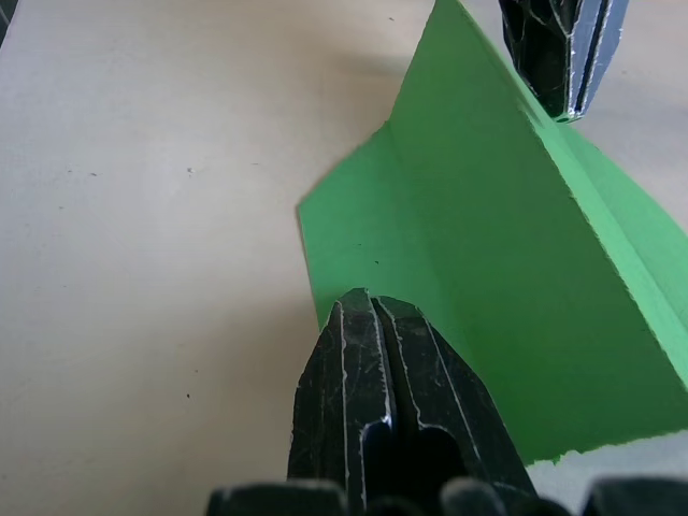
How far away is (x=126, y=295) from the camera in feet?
0.337

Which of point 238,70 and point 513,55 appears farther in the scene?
point 238,70

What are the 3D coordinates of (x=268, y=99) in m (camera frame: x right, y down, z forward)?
(-0.027, -0.054, 0.145)

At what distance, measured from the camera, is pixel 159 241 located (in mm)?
111

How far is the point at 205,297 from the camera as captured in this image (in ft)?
0.347

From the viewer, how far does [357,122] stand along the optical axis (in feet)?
0.480

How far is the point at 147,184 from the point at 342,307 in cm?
7.2

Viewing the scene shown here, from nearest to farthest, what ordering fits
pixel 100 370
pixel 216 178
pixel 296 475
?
pixel 296 475, pixel 100 370, pixel 216 178

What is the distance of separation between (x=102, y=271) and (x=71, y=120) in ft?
0.181

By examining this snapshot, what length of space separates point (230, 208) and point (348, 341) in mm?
66

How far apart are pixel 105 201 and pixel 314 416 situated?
90mm

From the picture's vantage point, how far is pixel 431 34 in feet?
0.421

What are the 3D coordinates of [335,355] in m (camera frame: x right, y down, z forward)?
(-0.002, 0.016, 0.069)

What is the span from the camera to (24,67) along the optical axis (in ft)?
0.444

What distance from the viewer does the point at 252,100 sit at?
0.469ft

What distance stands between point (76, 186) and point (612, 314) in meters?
0.132

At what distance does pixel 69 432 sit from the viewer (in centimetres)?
8.6

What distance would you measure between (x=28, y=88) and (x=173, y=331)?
0.319 ft

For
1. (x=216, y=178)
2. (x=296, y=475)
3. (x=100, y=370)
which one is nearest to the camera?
(x=296, y=475)

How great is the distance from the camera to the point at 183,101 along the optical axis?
0.137 m

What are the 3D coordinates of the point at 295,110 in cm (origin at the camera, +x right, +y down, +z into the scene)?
(-1.7, -5.0, 14.4)

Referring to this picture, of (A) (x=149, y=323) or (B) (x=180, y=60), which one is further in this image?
(B) (x=180, y=60)

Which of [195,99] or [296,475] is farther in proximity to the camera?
[195,99]
